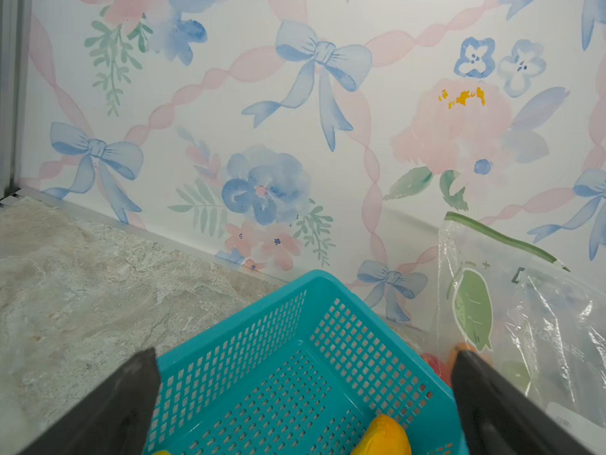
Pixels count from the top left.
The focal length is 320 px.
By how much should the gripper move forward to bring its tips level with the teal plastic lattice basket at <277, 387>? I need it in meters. 0.197 m
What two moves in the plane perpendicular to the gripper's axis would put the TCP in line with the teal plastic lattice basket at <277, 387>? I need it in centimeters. left by 3.8 cm, then down by 32.6 cm
